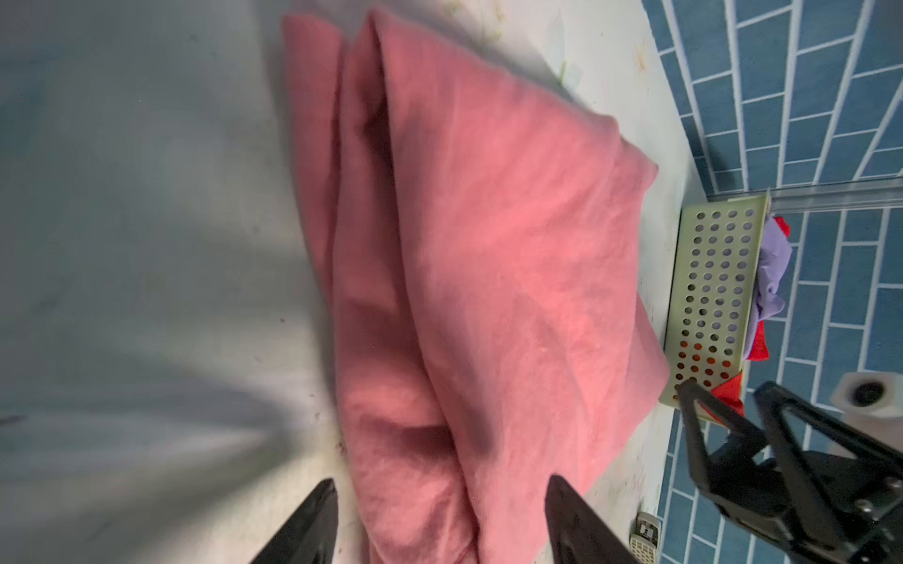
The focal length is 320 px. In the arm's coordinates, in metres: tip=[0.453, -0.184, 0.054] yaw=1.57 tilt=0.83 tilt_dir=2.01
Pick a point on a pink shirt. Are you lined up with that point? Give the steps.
Pink shirt: pixel (488, 268)
Where the gripper would land if it went straight down: (401, 459)
Error right in the picture ≈ 0.036 m
Error up in the picture ≈ 0.058 m
Picture right, in the arm's axes = (cos(yaw), sin(yaw)) = (cos(1.57), sin(1.57)) = (0.001, 1.000)
Picture up, in the arm's axes = (-sin(yaw), cos(yaw)) = (-1.000, 0.001)
Move = error right · picture right + error up · picture up = 0.036 · (0.001, 1.000) + 0.058 · (-1.000, 0.001) = (-0.058, 0.036) m
New position = tip + move = (0.453, -0.184) + (-0.058, 0.036) = (0.395, -0.148) m
Length of the move = √((-0.058)² + 0.036²) = 0.068 m
Lined up (within 0.02 m)? 0.068 ≥ 0.02, so no
